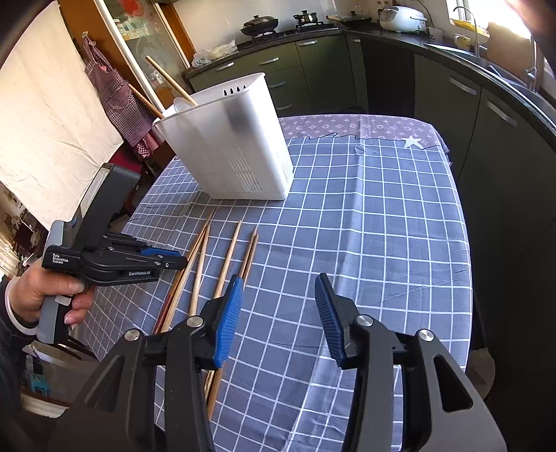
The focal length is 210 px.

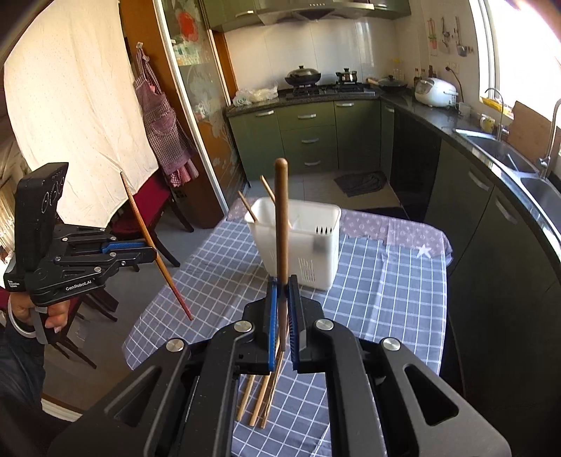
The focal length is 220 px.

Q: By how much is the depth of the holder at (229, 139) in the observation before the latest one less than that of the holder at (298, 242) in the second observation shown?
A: 10.6 centimetres.
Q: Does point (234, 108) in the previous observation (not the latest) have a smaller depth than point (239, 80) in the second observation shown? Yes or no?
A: Yes.
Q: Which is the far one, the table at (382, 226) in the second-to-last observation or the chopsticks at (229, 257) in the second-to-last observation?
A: The chopsticks.
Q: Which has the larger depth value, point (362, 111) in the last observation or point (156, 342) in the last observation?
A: Point (362, 111) in the last observation.
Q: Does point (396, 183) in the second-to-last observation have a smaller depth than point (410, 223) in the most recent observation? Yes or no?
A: Yes.
